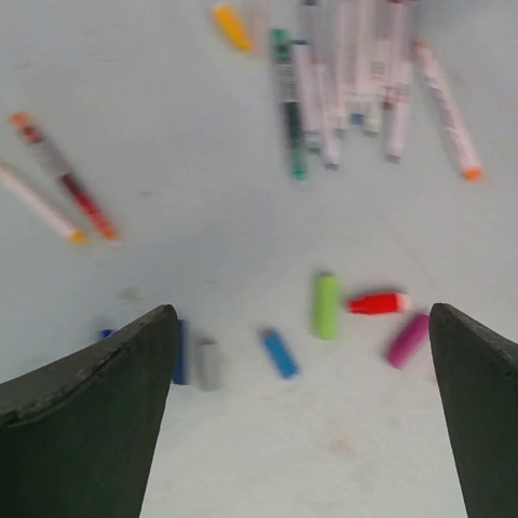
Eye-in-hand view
Operator check: the green marker located at (x=281, y=43) left or right of TCP?
Going by the photo, left.
Would a 8 cm advance of the TCP along its approach vector fall short of the white pen located at (x=326, y=155)?
yes
Align with the white marker located at (x=459, y=142): left or right?
The answer is right.
gripper has to go left to reach the white pen located at (x=326, y=155)?
no
